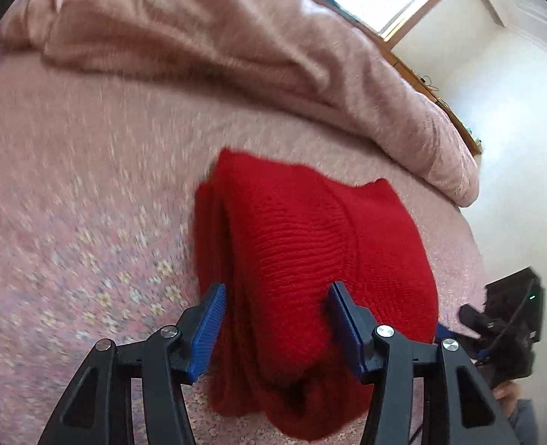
Between the spot at (259, 323) and the spot at (173, 108), the one more in the foreground is the spot at (259, 323).
Measured from the camera, the spot at (255, 199) is 6 inches away.
From the camera's viewpoint, the farther of the spot at (320, 419) and the spot at (140, 169) is the spot at (140, 169).
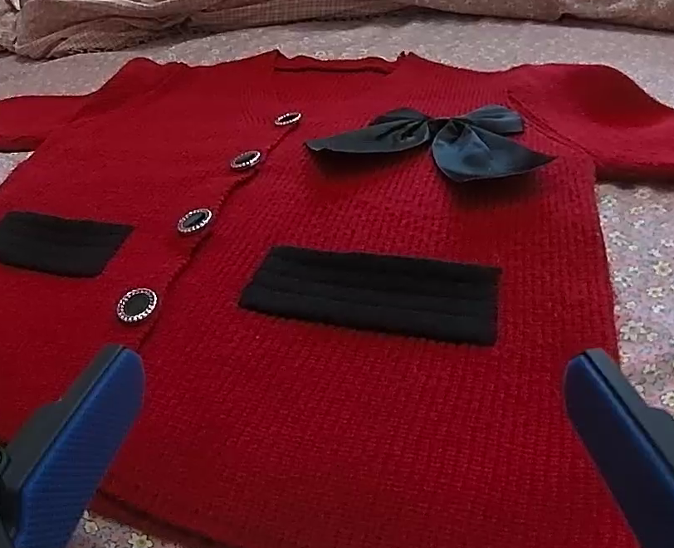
Between the spot at (559, 221) and the spot at (456, 340), the one more in the foreground is the spot at (456, 340).
Measured from the camera, the spot at (535, 446) is 7 inches away.
From the camera's viewpoint, the farther of the spot at (136, 80) and the spot at (550, 83) is the spot at (136, 80).
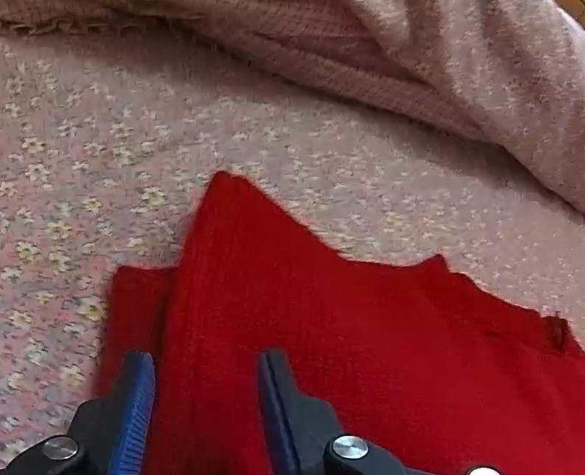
Between the spot at (489, 415) and the spot at (245, 81), the one more in the foreground is the spot at (489, 415).
Measured from the camera, the spot at (524, 255) is 14 inches away.
From the camera's viewpoint, the farther of the spot at (60, 52) and the spot at (384, 422) is the spot at (60, 52).
